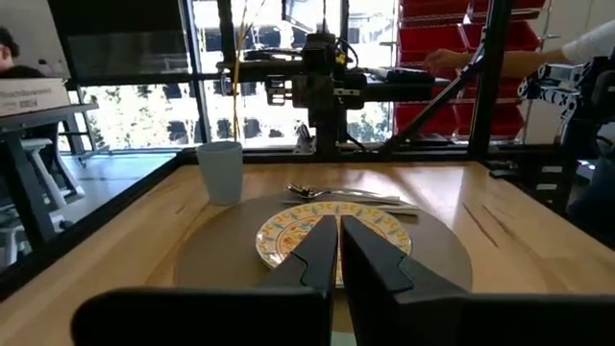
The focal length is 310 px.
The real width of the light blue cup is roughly 6.9 centimetres.
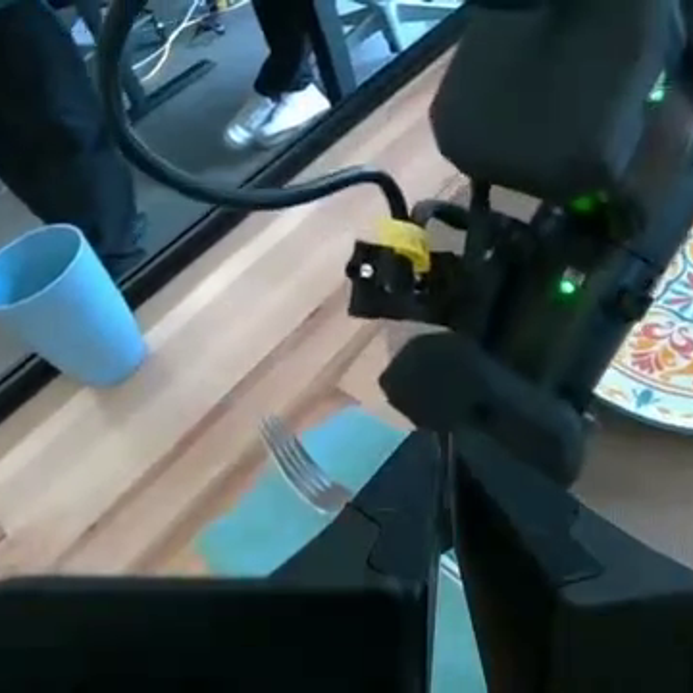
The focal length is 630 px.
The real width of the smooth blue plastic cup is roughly 7.3 centimetres.
